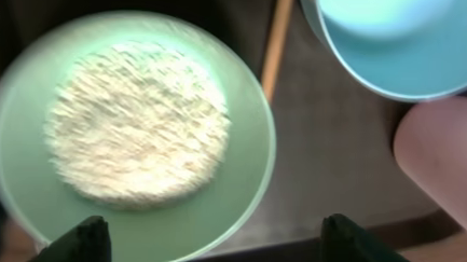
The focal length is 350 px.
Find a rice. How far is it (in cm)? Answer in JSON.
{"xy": [137, 126], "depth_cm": 19.2}
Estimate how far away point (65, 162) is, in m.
0.178
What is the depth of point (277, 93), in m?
0.202
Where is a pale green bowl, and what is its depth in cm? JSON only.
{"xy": [163, 236], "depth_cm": 17.8}
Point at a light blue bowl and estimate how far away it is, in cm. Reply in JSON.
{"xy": [420, 67], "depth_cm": 17.8}
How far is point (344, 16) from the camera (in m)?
0.193
